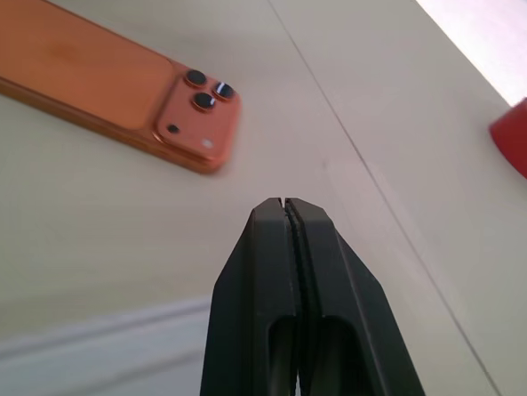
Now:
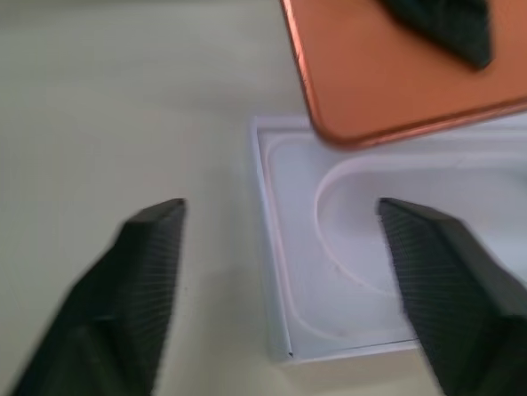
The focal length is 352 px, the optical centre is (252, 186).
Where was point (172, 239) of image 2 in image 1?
on the gripper
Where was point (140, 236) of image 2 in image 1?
on the gripper
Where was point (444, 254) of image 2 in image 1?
on the gripper
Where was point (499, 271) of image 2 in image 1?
on the gripper
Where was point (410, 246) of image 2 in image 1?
on the gripper
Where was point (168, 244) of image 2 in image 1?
on the gripper
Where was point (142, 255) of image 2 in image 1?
on the gripper
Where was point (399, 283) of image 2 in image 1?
on the gripper
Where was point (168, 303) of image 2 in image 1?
on the gripper
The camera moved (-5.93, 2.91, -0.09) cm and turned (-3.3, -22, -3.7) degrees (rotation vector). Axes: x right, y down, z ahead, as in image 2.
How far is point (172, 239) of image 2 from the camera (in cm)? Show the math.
Match in image 1: it moves with the camera, so can't triangulate
Depth by eye ~ 8.7 cm
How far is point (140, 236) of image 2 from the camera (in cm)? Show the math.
Match in image 1: it moves with the camera, so can't triangulate
Depth by eye ~ 7.2 cm
